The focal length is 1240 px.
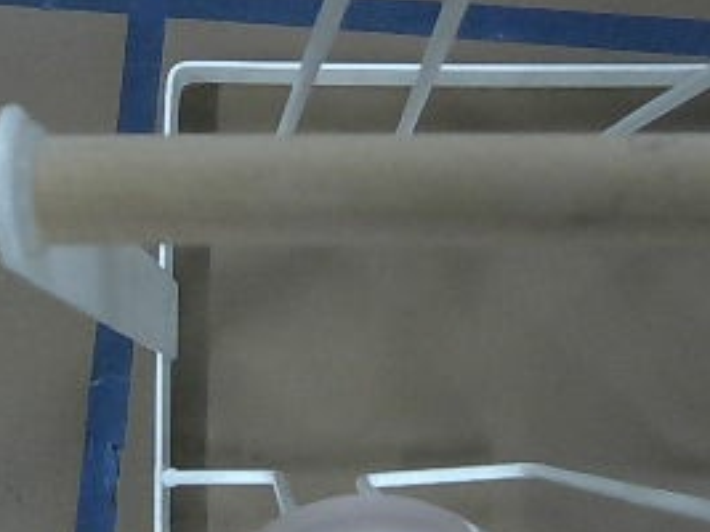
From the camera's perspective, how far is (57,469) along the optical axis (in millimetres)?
309

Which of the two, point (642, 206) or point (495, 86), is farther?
point (495, 86)

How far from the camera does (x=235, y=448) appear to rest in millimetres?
309

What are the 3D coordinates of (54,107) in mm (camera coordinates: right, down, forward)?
(-79, -42, 323)

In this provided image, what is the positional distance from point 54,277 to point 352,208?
50 millimetres

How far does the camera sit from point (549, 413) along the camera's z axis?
31.2 centimetres

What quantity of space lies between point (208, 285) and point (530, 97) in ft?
0.318

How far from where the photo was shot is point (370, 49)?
32.6 centimetres

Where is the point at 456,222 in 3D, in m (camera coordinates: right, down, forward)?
(0.012, -0.005, 0.145)

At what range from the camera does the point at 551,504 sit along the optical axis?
0.309 m

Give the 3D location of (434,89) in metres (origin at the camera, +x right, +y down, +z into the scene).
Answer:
(0.021, -0.046, 0.325)

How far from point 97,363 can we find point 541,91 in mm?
135

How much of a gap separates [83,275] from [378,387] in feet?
0.436

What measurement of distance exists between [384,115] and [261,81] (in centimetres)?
3.3

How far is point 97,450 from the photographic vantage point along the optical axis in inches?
12.18

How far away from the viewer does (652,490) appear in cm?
31.0

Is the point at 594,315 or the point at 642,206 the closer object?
the point at 642,206

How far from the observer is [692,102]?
1.068 feet

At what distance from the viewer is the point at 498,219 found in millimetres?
145

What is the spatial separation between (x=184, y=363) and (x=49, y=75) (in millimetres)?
85

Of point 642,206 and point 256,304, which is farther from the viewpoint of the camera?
point 256,304
